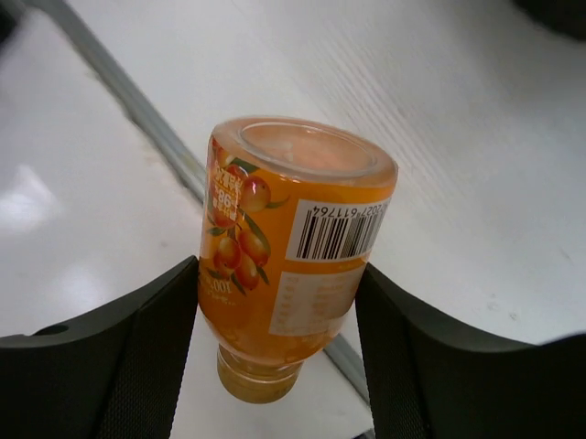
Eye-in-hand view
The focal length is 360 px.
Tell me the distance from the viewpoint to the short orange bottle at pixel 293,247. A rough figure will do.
Around 4 inches.

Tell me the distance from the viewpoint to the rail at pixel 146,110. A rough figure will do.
Around 10 inches.

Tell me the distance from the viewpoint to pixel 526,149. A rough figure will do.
Around 8 inches.

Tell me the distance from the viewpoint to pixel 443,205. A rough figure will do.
Around 9 inches.

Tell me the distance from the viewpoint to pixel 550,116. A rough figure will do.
Around 8 inches.

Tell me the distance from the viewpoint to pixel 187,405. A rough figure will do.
Around 12 inches.

